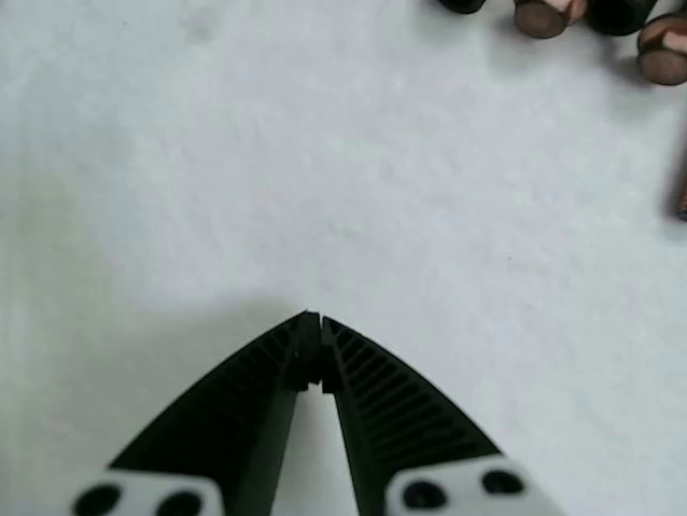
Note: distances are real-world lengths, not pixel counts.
Find the distance between pixel (622, 352) and pixel (78, 332). Answer: Around 15.5 centimeters
Estimate depth: pixel (303, 158). Answer: Around 14.6 centimeters
Work out how far pixel (644, 227) is from the camera's viewpoint. Answer: Around 13.6 centimeters
What's the camera's distance to pixel (95, 412)? Answer: Around 14.1 centimeters
Tell me the distance from the camera to pixel (568, 376). Answer: Around 13.3 centimeters
Checking: how far is pixel (488, 53) from pixel (95, 412)? Answer: Around 15.6 centimeters
Less than 6.2 centimeters between the lens and pixel (622, 352)? Answer yes or no. Answer: No
